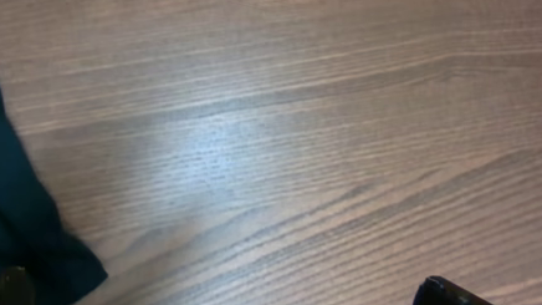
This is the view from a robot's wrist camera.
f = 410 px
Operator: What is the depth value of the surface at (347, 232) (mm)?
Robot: 361
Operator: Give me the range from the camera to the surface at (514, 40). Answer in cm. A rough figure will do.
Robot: 43
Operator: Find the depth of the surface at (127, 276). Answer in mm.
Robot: 305
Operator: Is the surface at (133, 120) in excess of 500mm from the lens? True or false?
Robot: False
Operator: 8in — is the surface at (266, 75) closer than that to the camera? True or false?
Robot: False
